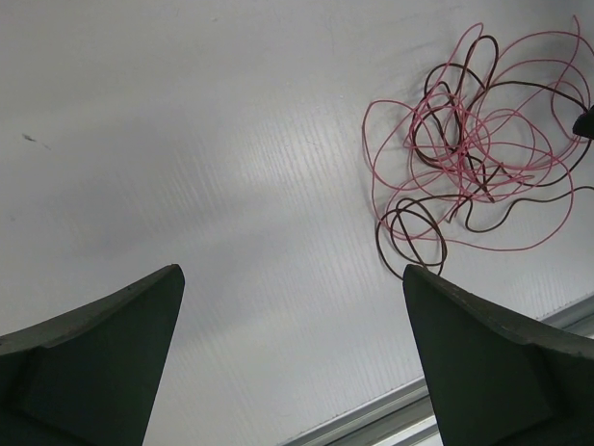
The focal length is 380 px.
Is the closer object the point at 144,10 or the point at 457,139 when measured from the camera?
the point at 144,10

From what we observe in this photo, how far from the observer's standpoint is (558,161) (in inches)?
12.27

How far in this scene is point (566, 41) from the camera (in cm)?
29.9

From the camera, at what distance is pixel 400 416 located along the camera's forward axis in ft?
1.050

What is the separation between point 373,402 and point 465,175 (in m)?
0.198

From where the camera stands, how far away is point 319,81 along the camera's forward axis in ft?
0.851

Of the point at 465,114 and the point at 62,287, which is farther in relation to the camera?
the point at 465,114

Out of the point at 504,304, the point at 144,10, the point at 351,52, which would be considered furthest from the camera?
the point at 504,304

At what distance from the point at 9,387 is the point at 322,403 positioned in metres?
0.274

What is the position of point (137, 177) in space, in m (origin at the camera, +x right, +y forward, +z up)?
(-0.105, 0.241, 0.029)

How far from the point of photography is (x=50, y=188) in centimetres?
23.1

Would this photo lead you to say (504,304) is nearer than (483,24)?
No

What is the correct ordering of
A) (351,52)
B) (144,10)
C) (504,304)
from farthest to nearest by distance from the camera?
1. (504,304)
2. (351,52)
3. (144,10)

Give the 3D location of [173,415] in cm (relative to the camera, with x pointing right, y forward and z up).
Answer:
(-9.2, 27.0, -14.2)

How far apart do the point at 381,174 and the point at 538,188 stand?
0.144 metres

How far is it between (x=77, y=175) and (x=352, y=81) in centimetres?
19.3

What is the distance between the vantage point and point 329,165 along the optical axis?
26.9 cm

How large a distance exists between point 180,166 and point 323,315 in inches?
5.91

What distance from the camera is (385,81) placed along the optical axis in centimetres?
27.0

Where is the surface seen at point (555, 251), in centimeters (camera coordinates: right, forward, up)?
(22.5, 32.7, -2.5)

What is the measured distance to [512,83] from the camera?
294 millimetres

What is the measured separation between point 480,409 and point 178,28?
0.252 meters

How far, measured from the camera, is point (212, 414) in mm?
276
